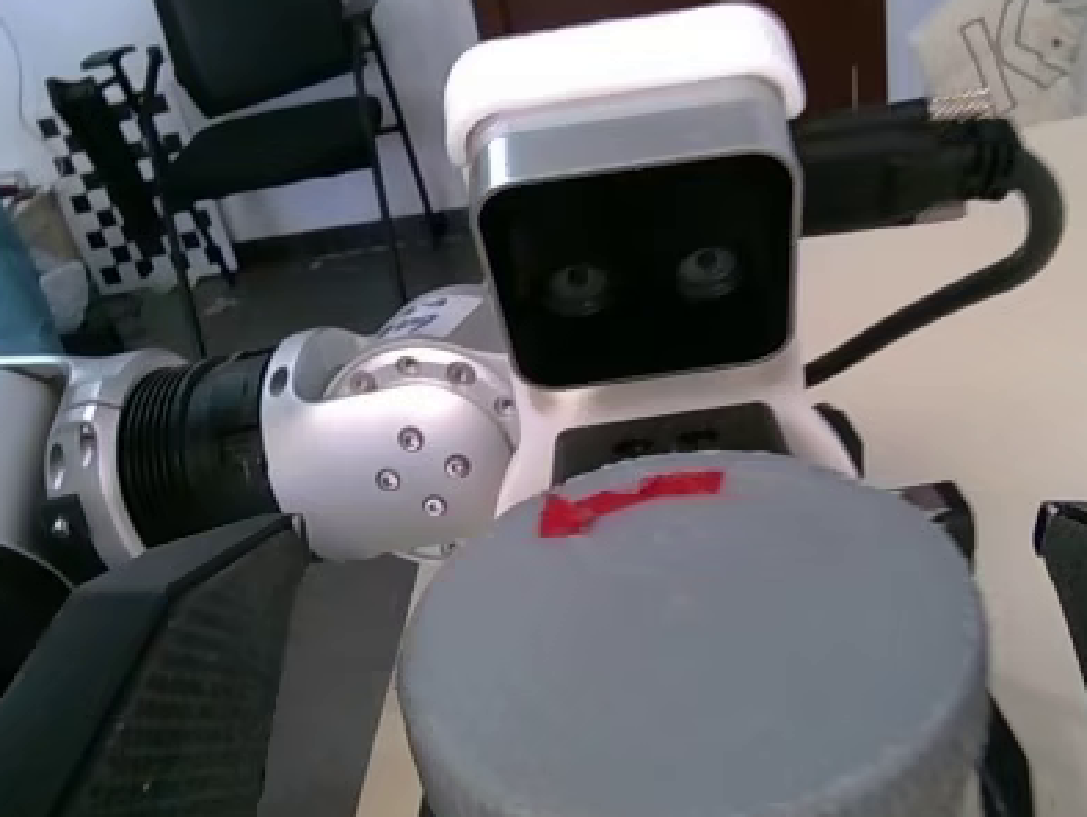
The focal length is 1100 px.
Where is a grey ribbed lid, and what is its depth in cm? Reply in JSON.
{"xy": [699, 710], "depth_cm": 7.9}
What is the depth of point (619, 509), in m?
0.10
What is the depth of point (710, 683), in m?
0.08
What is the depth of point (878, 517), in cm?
9.7
